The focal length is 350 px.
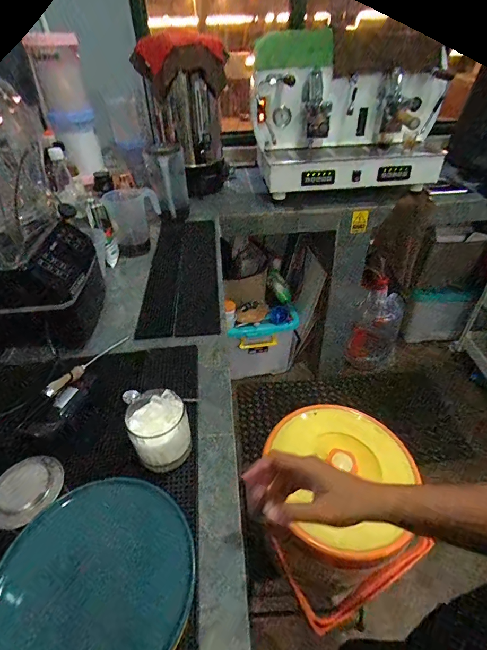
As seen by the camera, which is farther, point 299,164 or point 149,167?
point 299,164

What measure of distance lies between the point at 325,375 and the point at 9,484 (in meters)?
1.630

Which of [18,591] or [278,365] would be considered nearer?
[18,591]

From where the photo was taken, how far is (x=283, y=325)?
5.901 feet

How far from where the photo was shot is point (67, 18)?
1443 millimetres

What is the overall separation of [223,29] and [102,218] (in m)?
1.071

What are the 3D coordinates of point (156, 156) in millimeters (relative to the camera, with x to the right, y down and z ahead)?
(-271, -524, 1087)

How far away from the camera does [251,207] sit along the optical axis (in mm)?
1472

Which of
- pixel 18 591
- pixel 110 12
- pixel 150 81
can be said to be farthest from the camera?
pixel 110 12

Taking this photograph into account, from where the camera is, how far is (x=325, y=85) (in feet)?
4.029

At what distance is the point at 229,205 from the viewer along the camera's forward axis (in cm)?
152.7

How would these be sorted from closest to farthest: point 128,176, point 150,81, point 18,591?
1. point 18,591
2. point 128,176
3. point 150,81

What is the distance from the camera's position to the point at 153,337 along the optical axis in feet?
2.507

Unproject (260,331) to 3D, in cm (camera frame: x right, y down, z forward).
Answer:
(8.5, 3.1, 177.0)

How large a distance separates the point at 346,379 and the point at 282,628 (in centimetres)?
161.9

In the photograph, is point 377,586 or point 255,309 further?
point 255,309

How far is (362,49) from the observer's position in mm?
1148

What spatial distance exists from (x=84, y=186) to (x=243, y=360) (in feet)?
3.573

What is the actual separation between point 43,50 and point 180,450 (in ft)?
3.582

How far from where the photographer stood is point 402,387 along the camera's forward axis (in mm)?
1617

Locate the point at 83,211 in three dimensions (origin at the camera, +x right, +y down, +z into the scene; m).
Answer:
(-0.438, -0.312, 0.957)

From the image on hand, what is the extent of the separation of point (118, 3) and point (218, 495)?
1.806 metres

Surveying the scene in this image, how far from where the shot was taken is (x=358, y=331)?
1.826 m
